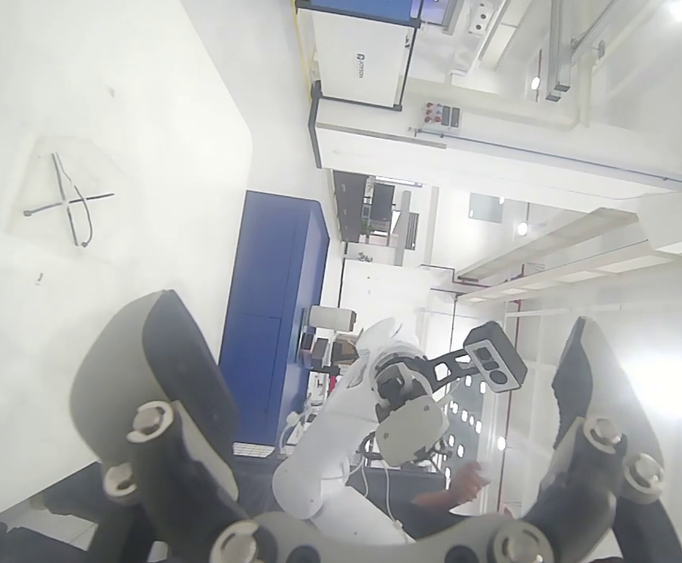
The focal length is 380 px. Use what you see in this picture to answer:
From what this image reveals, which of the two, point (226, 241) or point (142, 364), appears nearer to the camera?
point (142, 364)

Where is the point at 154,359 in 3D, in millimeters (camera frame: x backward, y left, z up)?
(-86, 41, -17)

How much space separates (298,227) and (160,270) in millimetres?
453

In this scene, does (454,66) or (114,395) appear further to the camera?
(454,66)

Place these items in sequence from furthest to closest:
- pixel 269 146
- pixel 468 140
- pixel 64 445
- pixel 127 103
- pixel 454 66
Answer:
pixel 454 66 → pixel 468 140 → pixel 269 146 → pixel 127 103 → pixel 64 445

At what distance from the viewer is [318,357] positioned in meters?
1.228

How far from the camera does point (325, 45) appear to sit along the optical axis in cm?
398.4

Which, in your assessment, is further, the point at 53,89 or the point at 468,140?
the point at 468,140

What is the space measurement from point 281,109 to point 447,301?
5.388 m

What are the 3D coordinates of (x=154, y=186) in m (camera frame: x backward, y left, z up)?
(-0.537, 0.247, 0.126)

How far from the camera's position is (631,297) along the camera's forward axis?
554.3 cm

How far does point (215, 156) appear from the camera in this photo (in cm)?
71.6

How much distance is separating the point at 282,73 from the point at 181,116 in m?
3.340

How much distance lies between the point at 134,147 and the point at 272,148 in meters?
3.180

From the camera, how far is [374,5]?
11.204 ft

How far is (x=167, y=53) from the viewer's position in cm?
51.8

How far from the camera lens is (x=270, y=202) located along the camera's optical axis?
98.5cm

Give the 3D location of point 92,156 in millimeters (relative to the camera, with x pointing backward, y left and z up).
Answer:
(-416, 254, 128)

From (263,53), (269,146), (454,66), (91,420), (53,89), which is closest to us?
(91,420)

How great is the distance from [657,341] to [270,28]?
6.224m

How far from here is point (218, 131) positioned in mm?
708

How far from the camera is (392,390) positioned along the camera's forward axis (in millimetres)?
351

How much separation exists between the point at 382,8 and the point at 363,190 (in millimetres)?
3370
